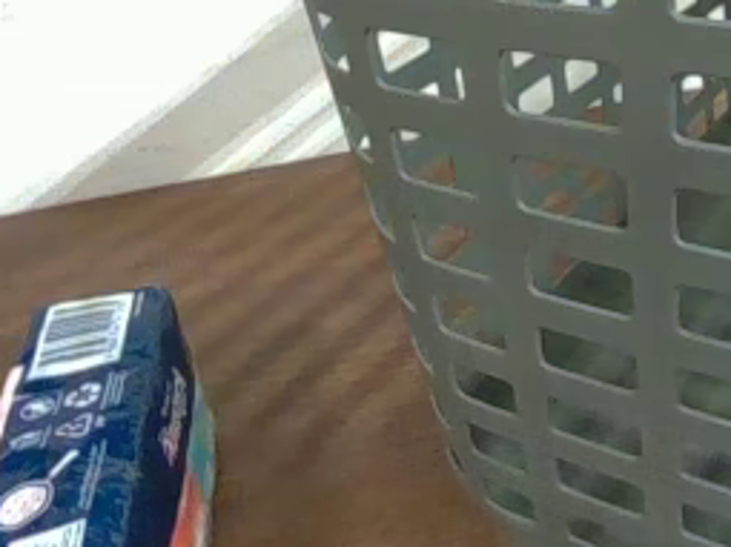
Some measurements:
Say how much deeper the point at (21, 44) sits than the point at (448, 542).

10.0 in

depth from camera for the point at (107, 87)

23.6 in

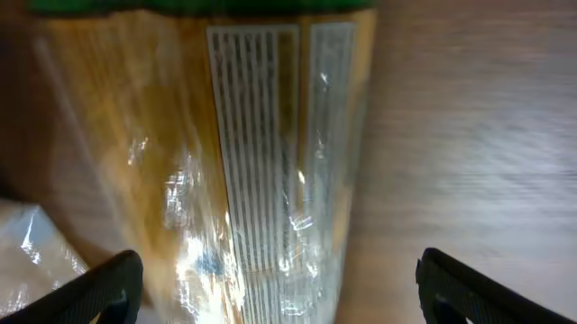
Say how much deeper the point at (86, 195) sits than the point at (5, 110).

0.8 in

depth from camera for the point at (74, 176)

4.9 in

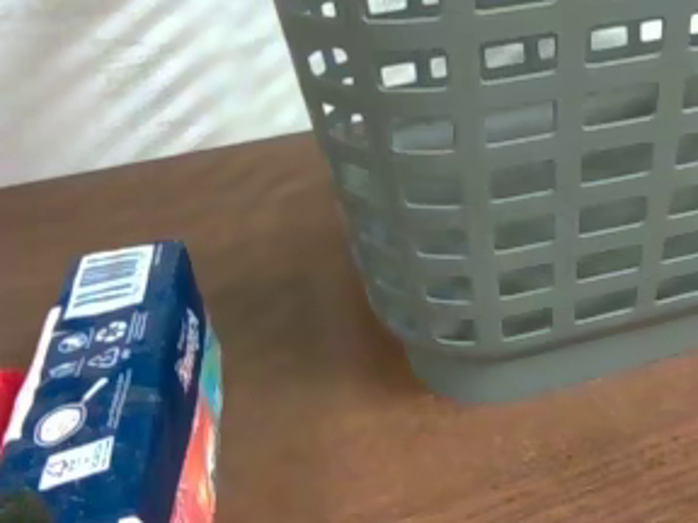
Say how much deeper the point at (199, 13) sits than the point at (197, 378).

9.7 in

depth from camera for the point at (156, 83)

23.6 in

